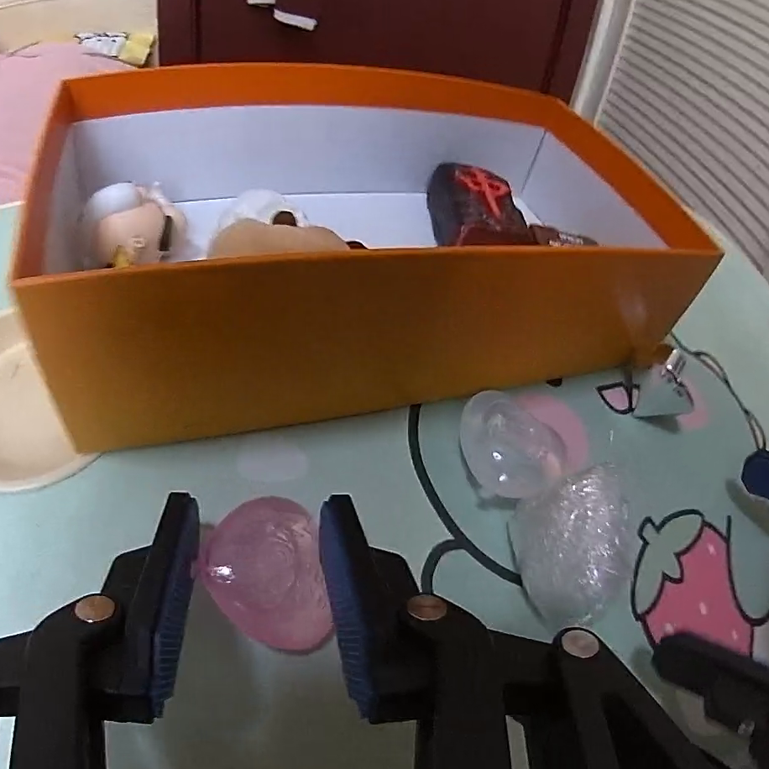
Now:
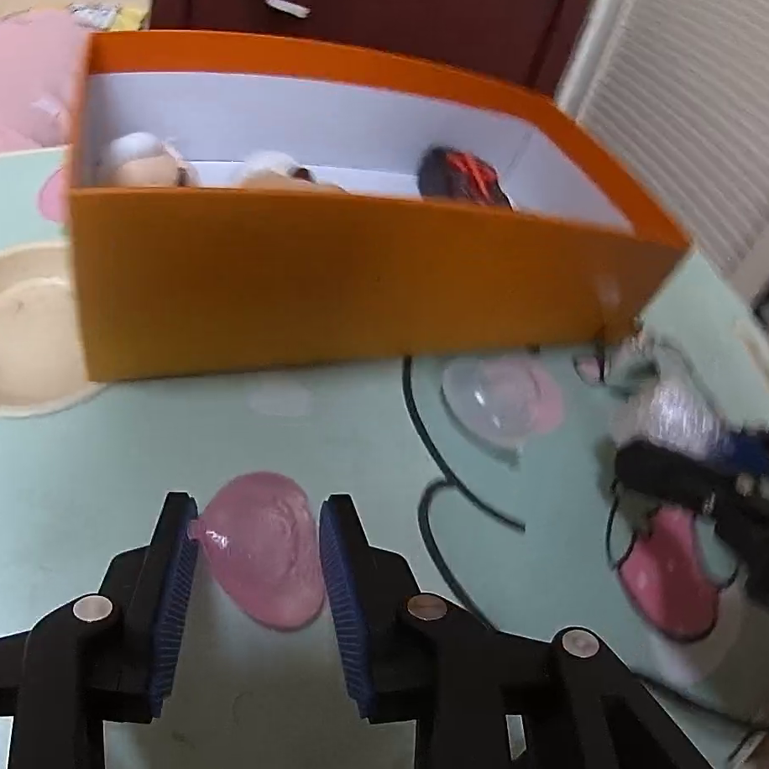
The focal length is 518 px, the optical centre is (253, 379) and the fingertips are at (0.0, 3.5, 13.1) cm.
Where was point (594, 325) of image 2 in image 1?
[622, 349]
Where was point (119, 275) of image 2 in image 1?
[91, 356]
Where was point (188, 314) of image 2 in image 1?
[169, 387]
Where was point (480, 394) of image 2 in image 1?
[494, 440]
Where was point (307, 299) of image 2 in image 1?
[300, 361]
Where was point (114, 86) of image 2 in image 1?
[93, 133]
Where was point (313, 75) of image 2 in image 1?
[306, 100]
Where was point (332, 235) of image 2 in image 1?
[313, 294]
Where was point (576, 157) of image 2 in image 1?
[594, 162]
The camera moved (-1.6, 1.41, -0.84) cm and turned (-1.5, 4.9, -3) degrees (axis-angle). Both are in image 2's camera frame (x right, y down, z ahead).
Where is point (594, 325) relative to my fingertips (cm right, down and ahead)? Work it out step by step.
In image 1: (622, 349)
Lens distortion: too large to triangulate
Estimated depth ≈ 18.7 cm
Right of the camera ≈ 14.7 cm
Down from the camera ≈ -2.4 cm
From the fingertips = (right, down, depth) − fingertips = (14.7, -2.4, 18.7) − (0.0, 3.5, 13.1) = (14.7, -5.9, 5.6) cm
If I closed now, would that point be between the fingertips? no
